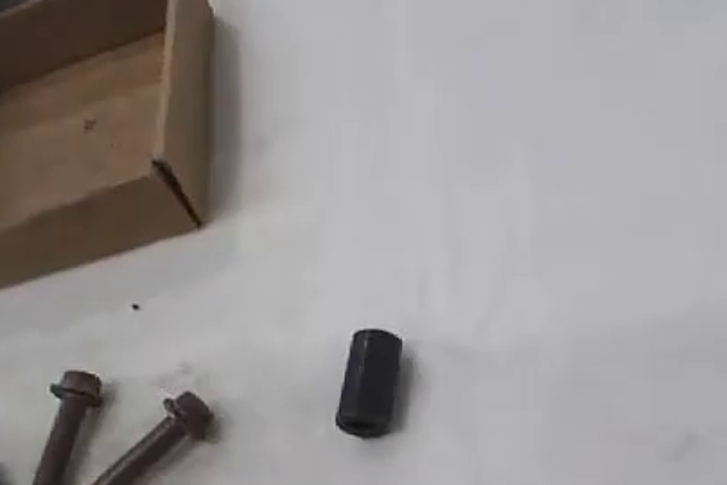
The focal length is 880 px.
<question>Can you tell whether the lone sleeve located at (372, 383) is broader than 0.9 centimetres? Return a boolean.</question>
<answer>true</answer>
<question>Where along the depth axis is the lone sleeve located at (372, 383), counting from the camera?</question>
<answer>About 0.286 metres from the camera.</answer>
